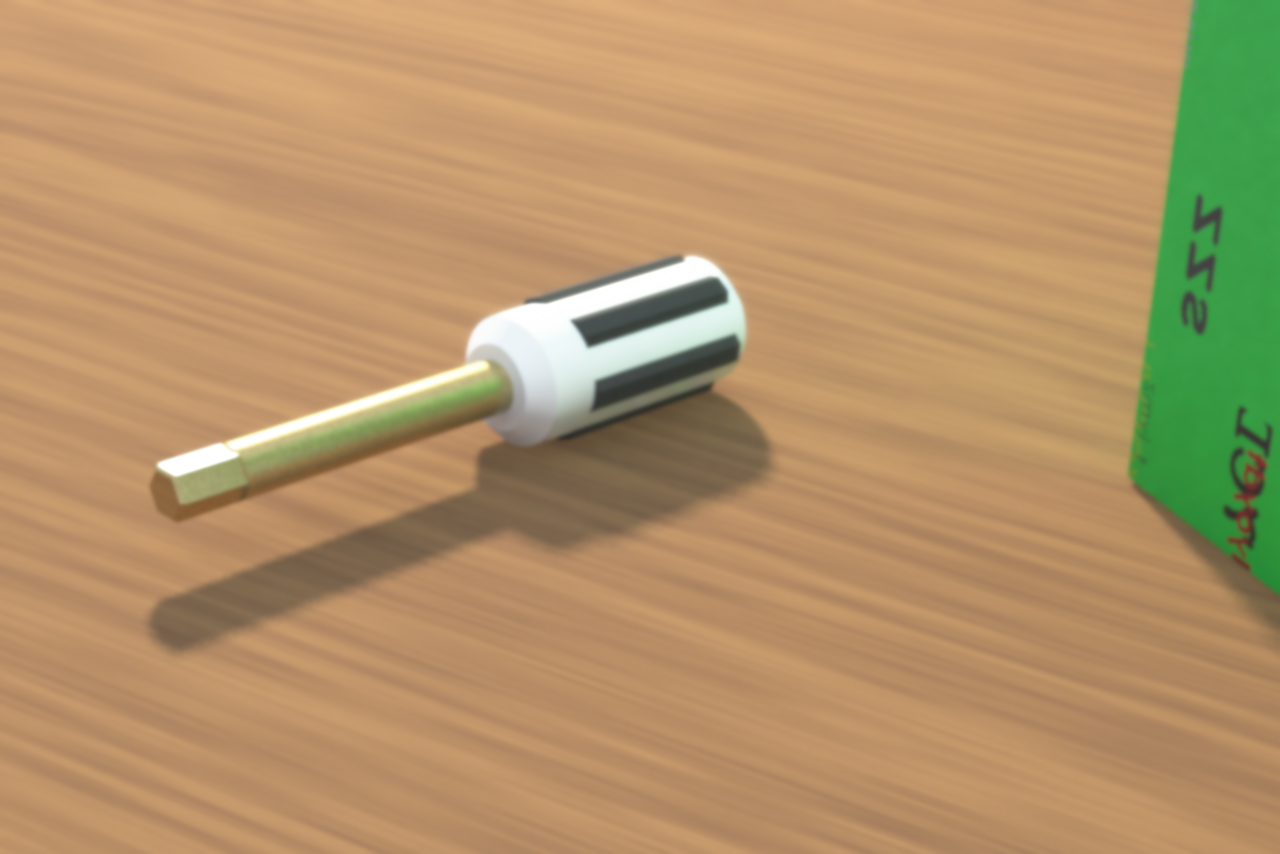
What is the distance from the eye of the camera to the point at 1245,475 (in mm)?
342

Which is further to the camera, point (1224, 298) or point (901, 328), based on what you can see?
point (901, 328)

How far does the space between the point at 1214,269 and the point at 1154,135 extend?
182mm

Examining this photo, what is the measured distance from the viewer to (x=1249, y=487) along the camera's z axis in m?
0.341

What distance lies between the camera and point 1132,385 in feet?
1.316

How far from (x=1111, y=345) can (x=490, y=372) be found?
0.110 metres

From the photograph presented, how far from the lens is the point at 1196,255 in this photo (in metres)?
0.347

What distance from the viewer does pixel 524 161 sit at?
1.593ft

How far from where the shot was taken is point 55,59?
53.0 cm

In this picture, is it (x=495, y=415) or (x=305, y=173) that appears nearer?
(x=495, y=415)

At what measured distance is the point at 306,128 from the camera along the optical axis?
1.631 ft

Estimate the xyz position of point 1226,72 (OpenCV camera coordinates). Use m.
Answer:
(0.074, -0.045, 0.336)

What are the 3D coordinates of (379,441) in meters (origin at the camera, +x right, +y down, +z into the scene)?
(-0.034, 0.002, 0.345)

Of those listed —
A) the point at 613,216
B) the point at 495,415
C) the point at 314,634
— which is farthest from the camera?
the point at 613,216

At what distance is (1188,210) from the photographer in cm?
34.7

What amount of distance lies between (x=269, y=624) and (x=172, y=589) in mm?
15

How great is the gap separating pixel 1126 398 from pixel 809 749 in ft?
0.391
